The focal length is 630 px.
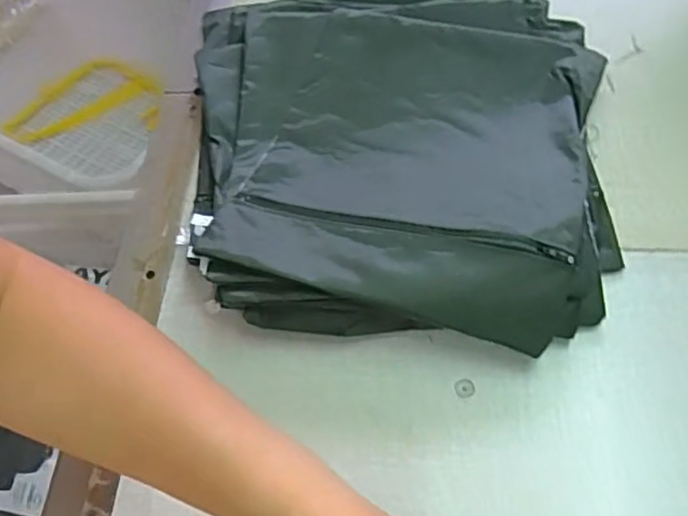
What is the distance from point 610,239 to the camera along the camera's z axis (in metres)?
0.496

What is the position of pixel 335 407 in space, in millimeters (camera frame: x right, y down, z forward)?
(-6, 106, 442)

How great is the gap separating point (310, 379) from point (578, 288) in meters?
0.204

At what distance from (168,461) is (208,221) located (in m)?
0.246

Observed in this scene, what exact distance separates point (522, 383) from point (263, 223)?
0.227 m

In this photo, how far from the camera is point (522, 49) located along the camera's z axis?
59.5cm

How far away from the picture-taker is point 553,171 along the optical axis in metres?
0.499

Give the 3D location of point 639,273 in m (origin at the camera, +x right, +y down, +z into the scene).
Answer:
(0.228, 0.012, 0.482)

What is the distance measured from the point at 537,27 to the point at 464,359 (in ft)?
1.145

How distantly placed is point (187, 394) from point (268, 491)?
0.195 feet

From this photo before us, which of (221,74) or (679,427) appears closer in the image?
(679,427)

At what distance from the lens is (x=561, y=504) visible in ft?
1.314

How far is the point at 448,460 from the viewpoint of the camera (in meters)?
0.419

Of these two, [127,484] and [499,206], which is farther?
[499,206]

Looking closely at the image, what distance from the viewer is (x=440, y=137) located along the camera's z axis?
0.545 metres

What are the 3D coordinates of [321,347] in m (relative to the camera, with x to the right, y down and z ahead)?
(-0.017, 0.067, 0.467)

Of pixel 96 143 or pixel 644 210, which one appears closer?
pixel 644 210

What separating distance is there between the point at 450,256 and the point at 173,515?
25.9 centimetres

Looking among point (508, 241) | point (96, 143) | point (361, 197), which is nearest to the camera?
point (508, 241)

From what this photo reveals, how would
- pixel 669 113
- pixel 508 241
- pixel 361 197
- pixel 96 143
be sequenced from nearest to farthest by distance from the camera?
pixel 508 241 → pixel 361 197 → pixel 669 113 → pixel 96 143

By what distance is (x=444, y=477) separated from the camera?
0.413m

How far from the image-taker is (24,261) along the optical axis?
309mm

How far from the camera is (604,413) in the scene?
0.431 metres
